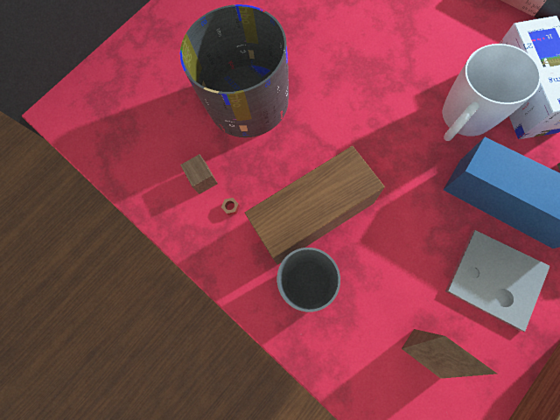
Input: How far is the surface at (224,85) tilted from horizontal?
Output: About 0 degrees.
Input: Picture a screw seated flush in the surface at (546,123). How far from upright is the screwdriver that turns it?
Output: About 90 degrees.
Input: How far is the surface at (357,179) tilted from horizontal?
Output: About 0 degrees.
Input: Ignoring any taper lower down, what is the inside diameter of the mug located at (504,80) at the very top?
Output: About 7 cm.
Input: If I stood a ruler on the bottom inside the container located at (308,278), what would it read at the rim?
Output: About 7 cm.
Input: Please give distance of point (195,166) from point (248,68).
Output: About 17 cm.
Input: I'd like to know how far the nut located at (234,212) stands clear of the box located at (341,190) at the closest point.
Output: About 3 cm.
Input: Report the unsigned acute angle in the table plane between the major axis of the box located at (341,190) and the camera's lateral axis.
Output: About 32 degrees.
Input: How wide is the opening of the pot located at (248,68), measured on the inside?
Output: About 12 cm.
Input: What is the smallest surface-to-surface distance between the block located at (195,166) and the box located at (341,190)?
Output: About 7 cm.
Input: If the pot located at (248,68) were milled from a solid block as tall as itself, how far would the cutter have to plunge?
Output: About 10 cm.
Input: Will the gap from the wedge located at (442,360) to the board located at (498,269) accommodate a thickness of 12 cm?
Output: No.
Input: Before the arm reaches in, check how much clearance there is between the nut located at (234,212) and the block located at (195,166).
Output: About 3 cm.
